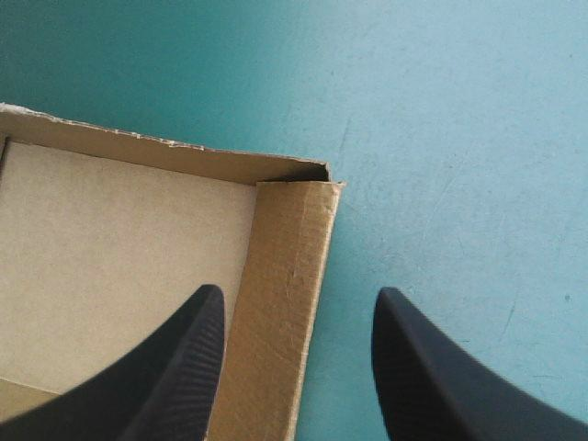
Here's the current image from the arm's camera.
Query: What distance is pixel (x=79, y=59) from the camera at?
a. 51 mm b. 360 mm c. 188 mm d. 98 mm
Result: b.
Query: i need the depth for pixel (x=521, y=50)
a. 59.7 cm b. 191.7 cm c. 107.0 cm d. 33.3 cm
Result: d.
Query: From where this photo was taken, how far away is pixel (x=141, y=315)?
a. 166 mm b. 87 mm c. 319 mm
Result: c.
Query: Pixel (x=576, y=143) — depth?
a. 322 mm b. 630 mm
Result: a.
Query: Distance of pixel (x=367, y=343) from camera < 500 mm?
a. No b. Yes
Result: b.
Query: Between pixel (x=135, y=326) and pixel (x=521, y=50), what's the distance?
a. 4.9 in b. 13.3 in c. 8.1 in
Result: b.
